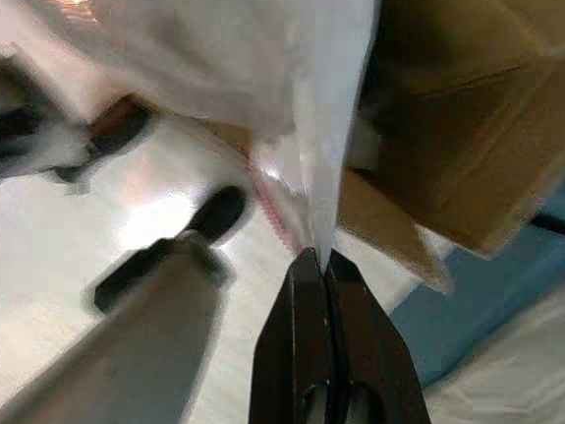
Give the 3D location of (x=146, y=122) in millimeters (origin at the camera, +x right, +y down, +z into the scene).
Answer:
(-212, -140, 622)

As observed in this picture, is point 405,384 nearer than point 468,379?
Yes

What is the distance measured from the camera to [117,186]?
63.1cm

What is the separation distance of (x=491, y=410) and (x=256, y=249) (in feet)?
1.307

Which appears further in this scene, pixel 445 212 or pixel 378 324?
pixel 445 212

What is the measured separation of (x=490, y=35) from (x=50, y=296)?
2.314 ft

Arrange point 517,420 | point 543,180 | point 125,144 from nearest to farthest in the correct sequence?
point 543,180 → point 517,420 → point 125,144

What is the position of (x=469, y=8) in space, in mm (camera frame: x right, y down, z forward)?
(153, -167, 324)

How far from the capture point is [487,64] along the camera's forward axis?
0.362 m

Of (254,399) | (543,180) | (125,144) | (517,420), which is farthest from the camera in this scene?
(125,144)

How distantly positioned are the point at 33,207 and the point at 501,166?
0.647 metres

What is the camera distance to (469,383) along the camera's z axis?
1.665ft

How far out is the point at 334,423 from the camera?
2.68 inches

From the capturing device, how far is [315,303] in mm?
79

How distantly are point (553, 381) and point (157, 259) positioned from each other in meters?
0.429

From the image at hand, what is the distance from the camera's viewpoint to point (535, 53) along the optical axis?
320mm

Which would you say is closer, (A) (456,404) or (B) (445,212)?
(B) (445,212)

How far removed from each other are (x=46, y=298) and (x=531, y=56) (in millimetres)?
731

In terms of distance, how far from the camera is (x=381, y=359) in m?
0.069

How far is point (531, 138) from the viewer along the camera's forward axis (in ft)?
0.931

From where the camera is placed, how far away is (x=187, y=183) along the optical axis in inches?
25.13

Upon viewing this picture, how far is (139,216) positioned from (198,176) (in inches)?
4.57

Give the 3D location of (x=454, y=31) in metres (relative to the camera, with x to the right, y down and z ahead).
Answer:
(0.155, -0.162, 0.357)
